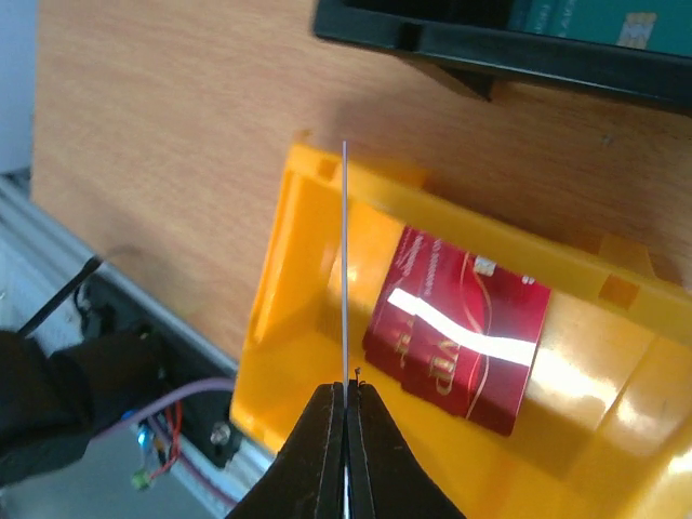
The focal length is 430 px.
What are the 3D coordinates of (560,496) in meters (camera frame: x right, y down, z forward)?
(0.090, 0.099, 0.173)

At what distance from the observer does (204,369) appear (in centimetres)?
30.0

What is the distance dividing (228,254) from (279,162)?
0.074 meters

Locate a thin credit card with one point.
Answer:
(344,261)

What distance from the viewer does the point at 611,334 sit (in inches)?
6.56

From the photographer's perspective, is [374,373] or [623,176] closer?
[623,176]

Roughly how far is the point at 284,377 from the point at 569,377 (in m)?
0.127

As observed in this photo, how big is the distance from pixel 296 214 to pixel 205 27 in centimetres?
15.6

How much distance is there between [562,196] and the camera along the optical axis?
17.1 cm

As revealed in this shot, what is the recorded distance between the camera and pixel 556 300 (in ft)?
0.574

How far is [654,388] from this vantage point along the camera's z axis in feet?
0.532

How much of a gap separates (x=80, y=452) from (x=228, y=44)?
0.268 meters

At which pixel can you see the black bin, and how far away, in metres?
(433,37), 0.110 metres

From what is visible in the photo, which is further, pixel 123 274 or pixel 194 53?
pixel 123 274

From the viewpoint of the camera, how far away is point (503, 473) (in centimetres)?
18.1

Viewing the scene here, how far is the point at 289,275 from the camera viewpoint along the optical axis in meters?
0.206

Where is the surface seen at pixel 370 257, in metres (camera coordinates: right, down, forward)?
(0.014, 0.001, 0.220)

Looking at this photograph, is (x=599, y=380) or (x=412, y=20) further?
(x=599, y=380)

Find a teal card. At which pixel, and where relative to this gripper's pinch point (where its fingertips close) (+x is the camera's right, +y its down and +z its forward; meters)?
(584, 22), offset (0.082, -0.114, 0.048)

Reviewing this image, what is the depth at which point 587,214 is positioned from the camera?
0.548ft
